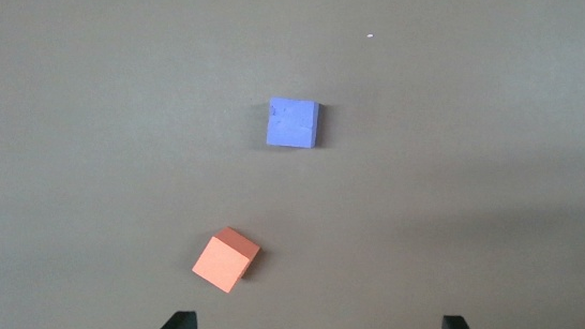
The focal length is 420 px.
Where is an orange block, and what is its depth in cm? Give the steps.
Location: (226, 259)
Edges: (209, 282), (241, 235)
Size in the image = √((241 − 209)² + (282 − 235)²) = 57 px
True size ≈ 7.9 cm
Depth = focal length × true size / size in the image = 420 × 7.9 / 57 = 58.2 cm
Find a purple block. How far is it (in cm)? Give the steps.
Location: (291, 121)
Edges: (267, 121), (318, 126)
Size in the image = √((318 − 267)² + (126 − 121)²) = 51 px
True size ≈ 6.8 cm
Depth = focal length × true size / size in the image = 420 × 6.8 / 51 = 56.0 cm
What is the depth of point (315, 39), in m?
0.588
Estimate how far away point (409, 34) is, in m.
0.584
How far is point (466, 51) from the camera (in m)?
0.585
